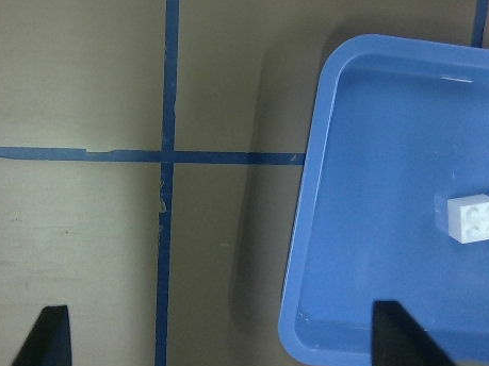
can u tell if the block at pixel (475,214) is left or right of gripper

right

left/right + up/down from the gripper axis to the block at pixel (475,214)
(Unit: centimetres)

22.2 cm right, 3.0 cm down

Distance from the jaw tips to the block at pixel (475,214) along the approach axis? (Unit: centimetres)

23.2 cm

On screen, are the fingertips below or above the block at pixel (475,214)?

below

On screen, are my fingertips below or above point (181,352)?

above

